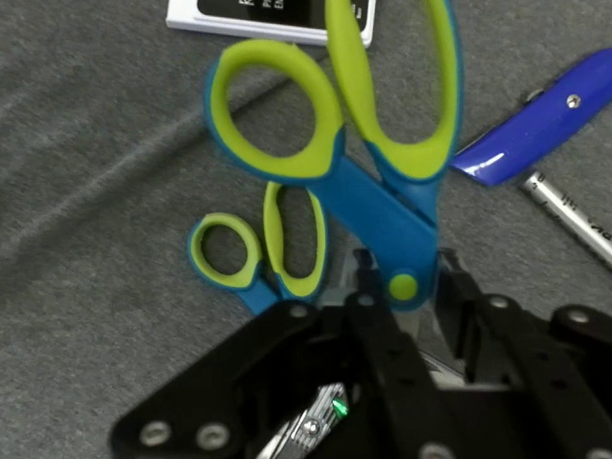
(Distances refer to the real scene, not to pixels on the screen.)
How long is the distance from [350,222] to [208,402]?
8.5 cm

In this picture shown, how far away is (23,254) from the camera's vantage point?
27.8 centimetres

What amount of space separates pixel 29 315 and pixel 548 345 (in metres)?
0.28

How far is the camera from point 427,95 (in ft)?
0.95

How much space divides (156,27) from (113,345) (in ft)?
0.64

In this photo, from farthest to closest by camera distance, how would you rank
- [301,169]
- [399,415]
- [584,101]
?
[584,101], [301,169], [399,415]

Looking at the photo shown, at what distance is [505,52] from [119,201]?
256 mm

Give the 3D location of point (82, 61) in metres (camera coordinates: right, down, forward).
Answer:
(-0.135, -0.101, 0.289)

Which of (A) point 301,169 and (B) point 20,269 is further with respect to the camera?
(B) point 20,269

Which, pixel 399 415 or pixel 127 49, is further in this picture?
pixel 127 49

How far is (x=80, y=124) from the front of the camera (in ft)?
0.94

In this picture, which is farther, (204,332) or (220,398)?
(204,332)

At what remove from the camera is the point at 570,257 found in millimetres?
290

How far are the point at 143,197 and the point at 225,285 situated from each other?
74mm

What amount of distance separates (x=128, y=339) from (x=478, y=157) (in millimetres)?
237

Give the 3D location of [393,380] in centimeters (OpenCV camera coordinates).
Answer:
(1.7, 2.9, 8.7)

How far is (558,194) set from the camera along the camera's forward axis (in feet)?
0.92

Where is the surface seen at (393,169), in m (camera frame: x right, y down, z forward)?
(0.029, -0.020, 0.153)

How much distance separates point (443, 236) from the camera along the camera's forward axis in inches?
11.36

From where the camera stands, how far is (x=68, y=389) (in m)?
0.28

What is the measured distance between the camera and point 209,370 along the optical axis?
9.7cm

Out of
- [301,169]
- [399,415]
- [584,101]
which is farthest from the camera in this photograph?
[584,101]

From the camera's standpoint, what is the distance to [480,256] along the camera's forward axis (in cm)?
28.9
